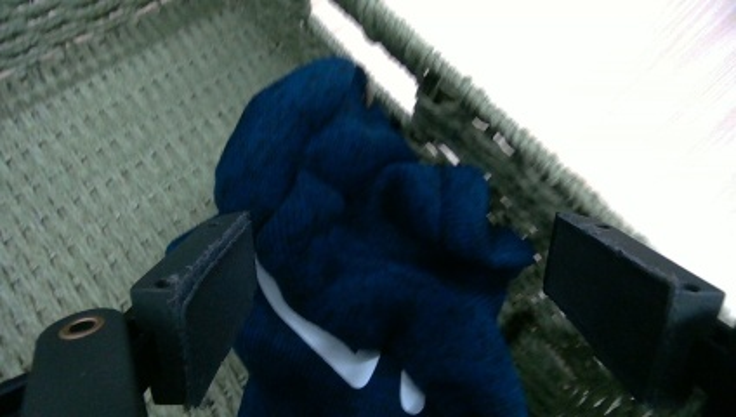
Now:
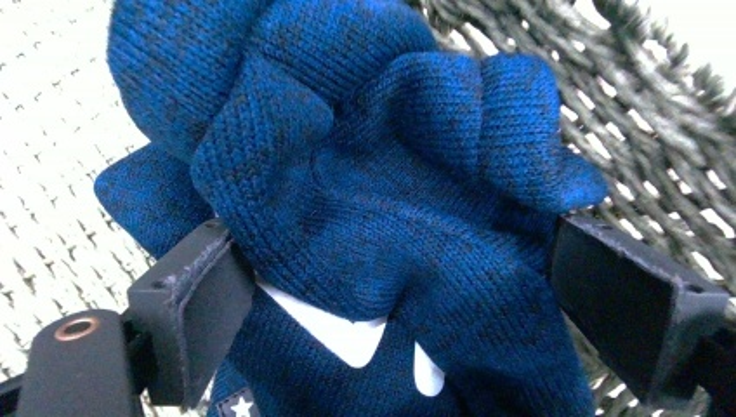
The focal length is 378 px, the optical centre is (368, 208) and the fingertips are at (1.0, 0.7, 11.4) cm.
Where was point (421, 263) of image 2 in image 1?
[403, 304]
